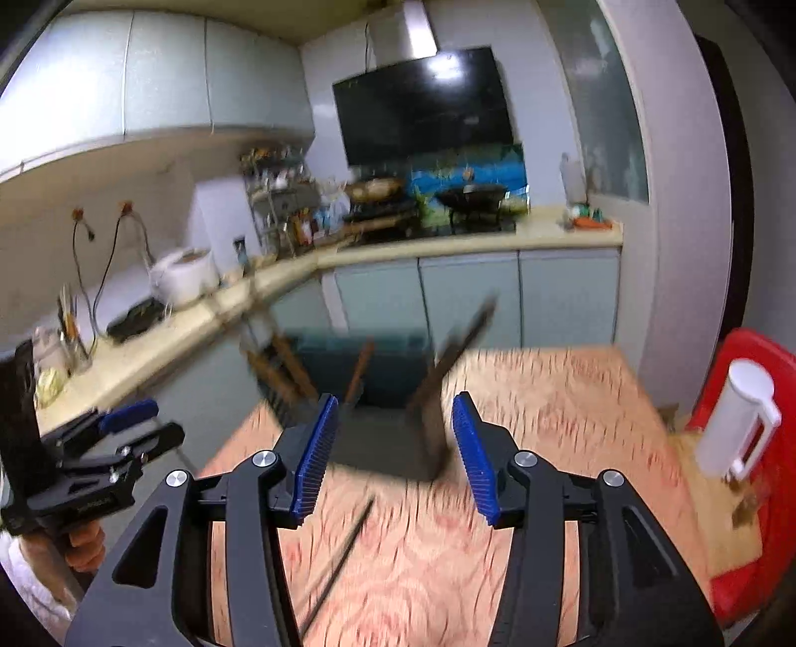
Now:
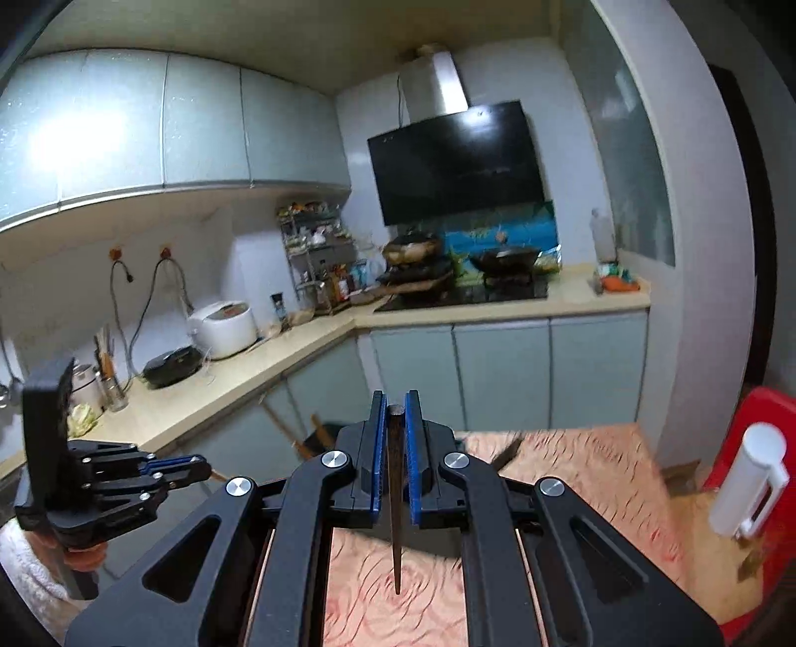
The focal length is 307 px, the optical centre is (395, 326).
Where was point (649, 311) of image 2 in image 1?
[621, 250]
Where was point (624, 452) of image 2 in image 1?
[605, 372]
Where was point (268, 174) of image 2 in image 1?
[230, 119]
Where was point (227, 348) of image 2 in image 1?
[189, 295]
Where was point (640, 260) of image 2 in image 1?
[611, 201]
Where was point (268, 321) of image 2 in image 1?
[231, 267]
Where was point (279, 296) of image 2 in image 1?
[241, 241]
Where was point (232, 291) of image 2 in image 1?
[193, 239]
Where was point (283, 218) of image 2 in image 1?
[245, 164]
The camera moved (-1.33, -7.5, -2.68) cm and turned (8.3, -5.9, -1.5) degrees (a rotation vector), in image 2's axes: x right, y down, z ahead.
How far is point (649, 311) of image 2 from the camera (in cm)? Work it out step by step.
In image 1: (621, 250)
Lens distortion: too large to triangulate
Depth ≈ 78.8 cm
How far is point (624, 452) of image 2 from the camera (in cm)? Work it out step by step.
In image 1: (605, 372)
Lens distortion: too large to triangulate
Depth ≈ 38.3 cm
